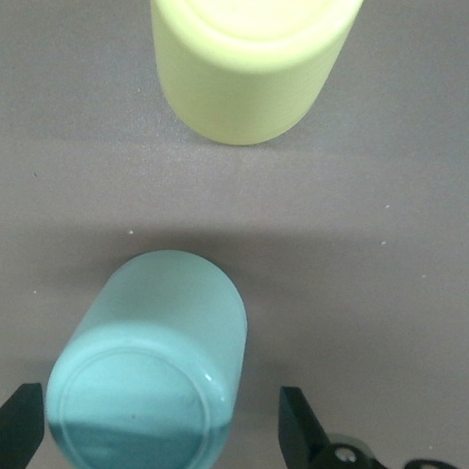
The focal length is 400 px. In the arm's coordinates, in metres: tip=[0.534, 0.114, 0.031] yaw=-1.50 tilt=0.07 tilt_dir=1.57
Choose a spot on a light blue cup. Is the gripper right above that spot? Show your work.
Light blue cup: at (141, 393)
Where the gripper would land: (165, 396)
Offset right in the image ≈ 0.000 m
Offset up in the image ≈ 0.024 m
Image right, in the arm's axes = (cos(yaw), sin(yaw)) = (cos(-1.50), sin(-1.50)) = (0.071, -0.997)
Image up, in the arm's axes = (-sin(yaw), cos(yaw)) = (0.997, 0.071)
Move = offset right * image right + offset up * image up = 0.000 * (0.071, -0.997) + 0.024 * (0.997, 0.071) = (0.024, 0.002) m
New position = tip + move = (0.534, 0.114) + (0.024, 0.002) = (0.558, 0.116) m
Length of the move = sqrt(0.024^2 + 0.002^2) = 0.024 m
Lined up (within 0.02 m)? 0.024 >= 0.02, so no
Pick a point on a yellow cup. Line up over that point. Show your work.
Yellow cup: at (245, 64)
Where the gripper would land: (165, 396)
Offset right in the image ≈ 0.029 m
Offset up in the image ≈ 0.113 m
Image right, in the arm's axes = (cos(yaw), sin(yaw)) = (cos(-1.50), sin(-1.50)) = (0.071, -0.997)
Image up, in the arm's axes = (-sin(yaw), cos(yaw)) = (0.997, 0.071)
Move = offset right * image right + offset up * image up = 0.029 * (0.071, -0.997) + 0.113 * (0.997, 0.071) = (0.115, -0.021) m
New position = tip + move = (0.534, 0.114) + (0.115, -0.021) = (0.649, 0.093) m
Length of the move = sqrt(0.115^2 + (-0.021)^2) = 0.117 m
Already lined up (within 0.02 m)? 0.117 >= 0.02, so no
